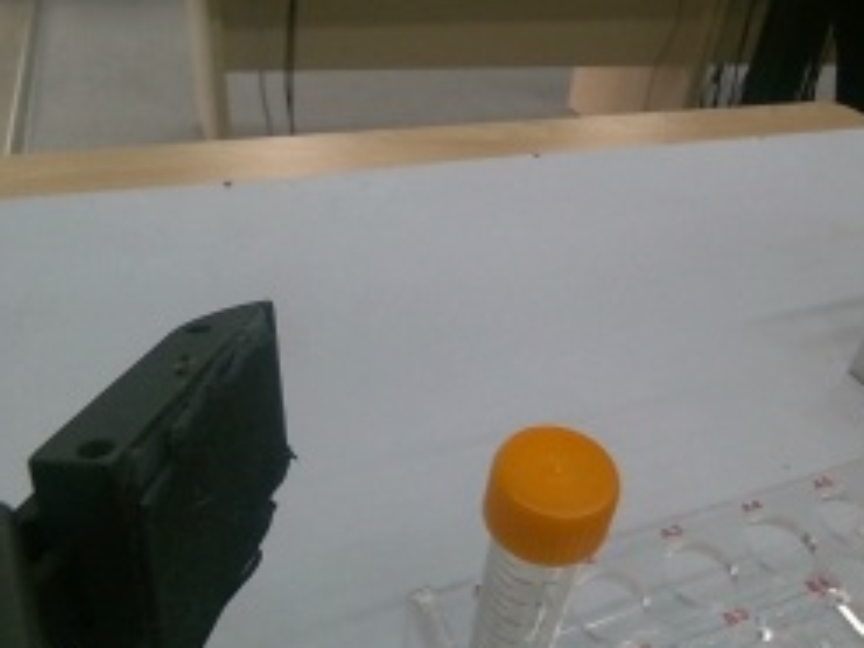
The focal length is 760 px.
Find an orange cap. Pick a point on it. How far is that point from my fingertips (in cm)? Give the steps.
Where the fingertips would meet: pixel (569, 376), depth: about 11.2 cm
Orange cap: pixel (554, 474), depth: about 11.9 cm
Ahead = object depth - fingertip depth = 11.9 - 11.2 = 0.7 cm
Right of the fingertips: about -0.2 cm
Down from the fingertips: about 1.6 cm
Straight-line distance = sqrt(ahead^2 + right^2 + down^2) = sqrt(0.7^2 + (-0.2)^2 + 1.6^2) = 1.8 cm
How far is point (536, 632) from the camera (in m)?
0.133
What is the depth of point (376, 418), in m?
0.293
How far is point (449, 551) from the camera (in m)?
0.248
